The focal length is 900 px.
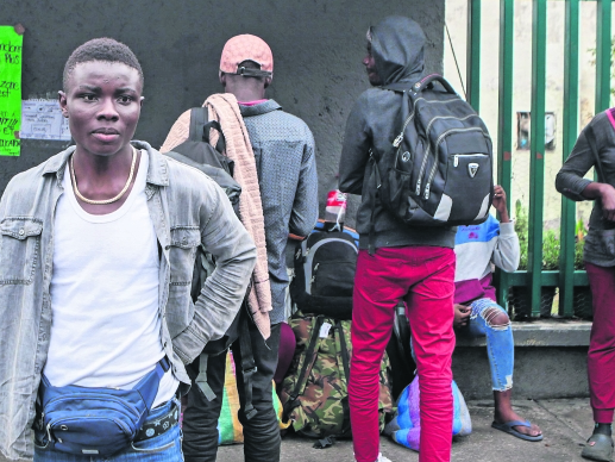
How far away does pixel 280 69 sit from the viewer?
5.09m

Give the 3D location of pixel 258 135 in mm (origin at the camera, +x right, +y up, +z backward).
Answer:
(-197, 382, -3581)

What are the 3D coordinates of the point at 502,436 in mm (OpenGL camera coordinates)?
(975, -1039, -4927)

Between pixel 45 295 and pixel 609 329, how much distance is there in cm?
319

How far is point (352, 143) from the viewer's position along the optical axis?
3.87 metres

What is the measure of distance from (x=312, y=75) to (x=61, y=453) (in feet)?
10.8

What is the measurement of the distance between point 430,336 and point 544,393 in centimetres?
191

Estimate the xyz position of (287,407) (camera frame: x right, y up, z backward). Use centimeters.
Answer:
(-12, -89, -467)

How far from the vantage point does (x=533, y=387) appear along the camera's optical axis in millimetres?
5508

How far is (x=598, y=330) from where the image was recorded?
4.67 m

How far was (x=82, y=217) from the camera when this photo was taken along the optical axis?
2.25m

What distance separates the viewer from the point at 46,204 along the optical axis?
223cm

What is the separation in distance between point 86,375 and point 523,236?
6.50 meters

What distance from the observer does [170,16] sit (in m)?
4.93

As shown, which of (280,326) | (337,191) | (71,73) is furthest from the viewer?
(337,191)

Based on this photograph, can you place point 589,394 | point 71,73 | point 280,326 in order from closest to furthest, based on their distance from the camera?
point 71,73, point 280,326, point 589,394

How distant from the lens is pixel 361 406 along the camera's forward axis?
4.02 m

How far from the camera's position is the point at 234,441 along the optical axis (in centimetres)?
468

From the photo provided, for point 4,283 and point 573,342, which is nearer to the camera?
point 4,283

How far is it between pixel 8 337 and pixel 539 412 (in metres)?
3.71

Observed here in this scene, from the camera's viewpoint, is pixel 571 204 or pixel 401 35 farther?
pixel 571 204

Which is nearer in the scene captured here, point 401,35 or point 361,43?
point 401,35

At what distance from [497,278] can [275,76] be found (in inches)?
68.7
